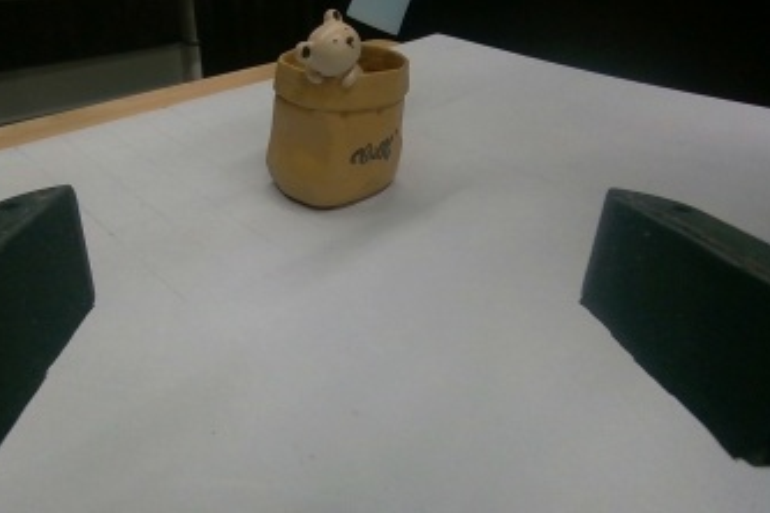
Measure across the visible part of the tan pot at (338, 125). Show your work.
True size ≈ 7.6 cm
Edge pixels: (272, 118), (401, 131)
Apparent size = √((401 − 272)² + (131 − 118)²) = 130 px
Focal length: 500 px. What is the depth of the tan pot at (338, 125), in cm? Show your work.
Distance from the camera = focal length × true size ÷ apparent size = 500 × 7.6 ÷ 130 = 29.2 cm
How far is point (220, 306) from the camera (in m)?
0.227
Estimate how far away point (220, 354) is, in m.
0.203
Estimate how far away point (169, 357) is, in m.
0.201
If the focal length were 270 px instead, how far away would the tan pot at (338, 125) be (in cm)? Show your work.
Distance from the camera = focal length × true size ÷ apparent size = 270 × 7.6 ÷ 130 = 15.8 cm
